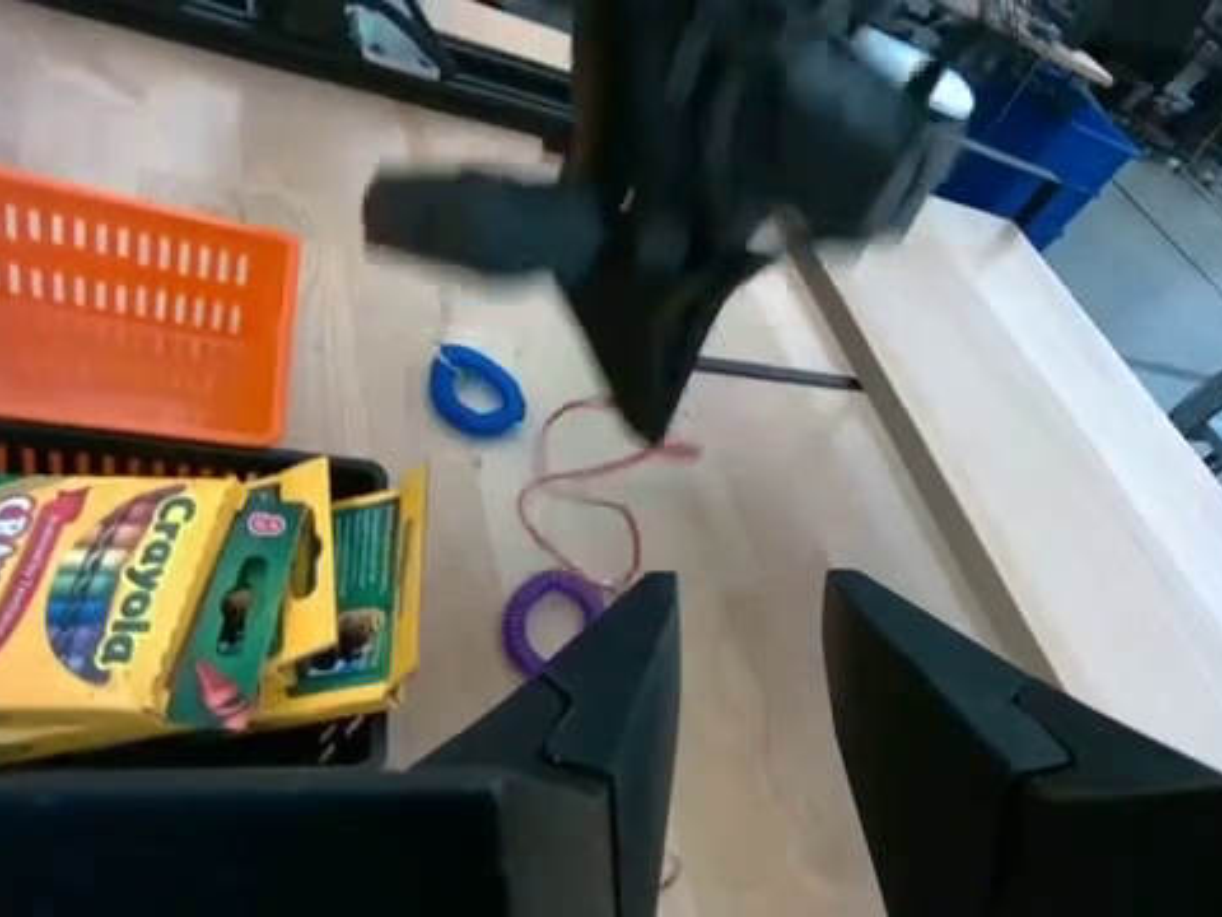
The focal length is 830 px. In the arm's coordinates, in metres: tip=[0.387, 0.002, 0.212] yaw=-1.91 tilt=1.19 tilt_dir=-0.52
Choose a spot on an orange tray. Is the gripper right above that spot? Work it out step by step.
Orange tray: pixel (62, 304)
Spot straight below the gripper: below the picture
Error right in the picture ~ -0.195 m
Error up in the picture ~ 0.212 m
Picture right, in the arm's axes = (cos(yaw), sin(yaw)) = (cos(-1.91), sin(-1.91)) = (-0.333, -0.943)
Picture up, in the arm's axes = (-sin(yaw), cos(yaw)) = (0.943, -0.333)
Move = error right * picture right + error up * picture up = -0.195 * (-0.333, -0.943) + 0.212 * (0.943, -0.333) = (0.265, 0.113) m
Goal = tip + move = (0.387, 0.002) + (0.265, 0.113) = (0.652, 0.115) m
Length of the move = sqrt(0.265**2 + 0.113**2) = 0.288 m
Lined up (within 0.02 m)? 0.288 >= 0.02, so no
